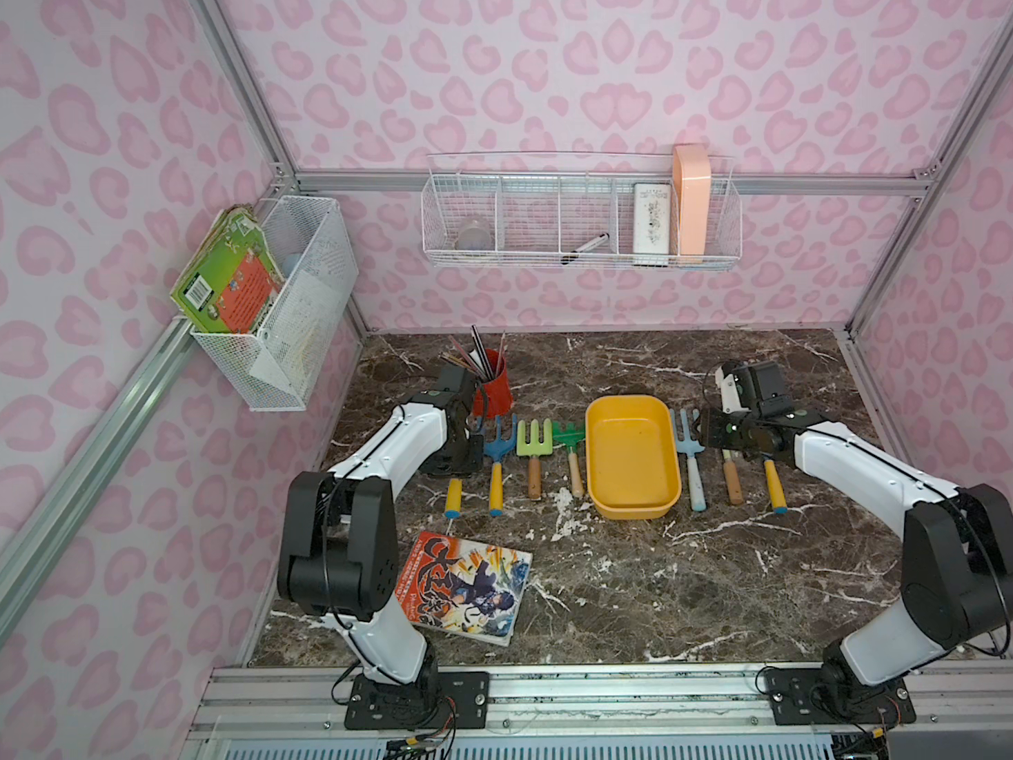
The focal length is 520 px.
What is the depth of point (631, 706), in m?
0.754
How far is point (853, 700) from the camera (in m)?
0.654
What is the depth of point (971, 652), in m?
0.790
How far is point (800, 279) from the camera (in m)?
1.169
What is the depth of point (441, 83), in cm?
86.2
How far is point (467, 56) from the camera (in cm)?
83.6
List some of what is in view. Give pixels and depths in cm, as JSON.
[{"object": "white card box", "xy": [651, 203], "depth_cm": 93.5}, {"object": "grey round object", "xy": [473, 237], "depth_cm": 99.0}, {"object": "green red book", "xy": [230, 281], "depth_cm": 73.4}, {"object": "pink box", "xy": [691, 164], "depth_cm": 83.5}, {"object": "white papers in basket", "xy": [288, 357], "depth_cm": 83.7}]
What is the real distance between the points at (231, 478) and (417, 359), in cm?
45.2
